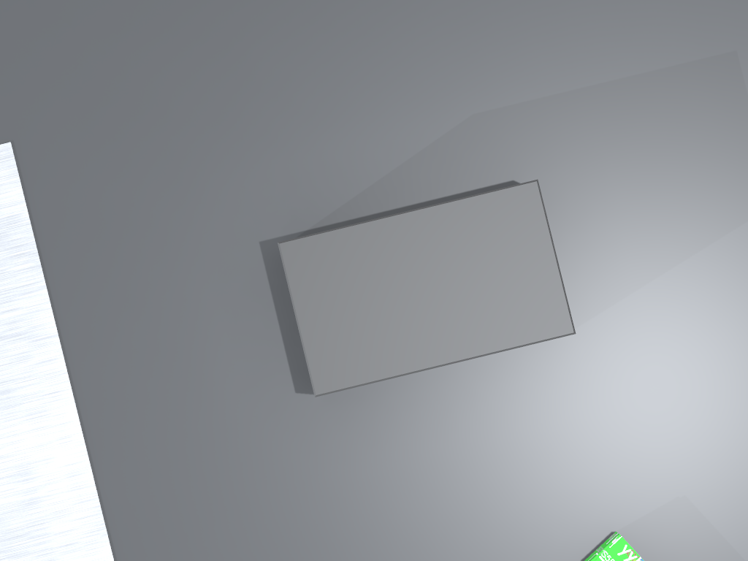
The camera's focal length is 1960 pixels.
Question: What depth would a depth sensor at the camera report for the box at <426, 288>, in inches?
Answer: Approximately 34.1 in.

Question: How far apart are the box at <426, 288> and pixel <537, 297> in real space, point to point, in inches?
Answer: I'd say 2.0 in.

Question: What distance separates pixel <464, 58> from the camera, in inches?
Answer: It's roughly 36.0 in from the lens.

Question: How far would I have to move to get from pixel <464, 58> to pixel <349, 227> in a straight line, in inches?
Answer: Roughly 4.2 in in a straight line.

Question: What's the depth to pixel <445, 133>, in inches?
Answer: The depth is 36.0 in.

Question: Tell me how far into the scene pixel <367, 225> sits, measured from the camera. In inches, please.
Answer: 34.2 in from the camera.

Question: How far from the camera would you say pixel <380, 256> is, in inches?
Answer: Close to 34.1 in.

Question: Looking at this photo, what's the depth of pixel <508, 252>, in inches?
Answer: The depth is 34.1 in.

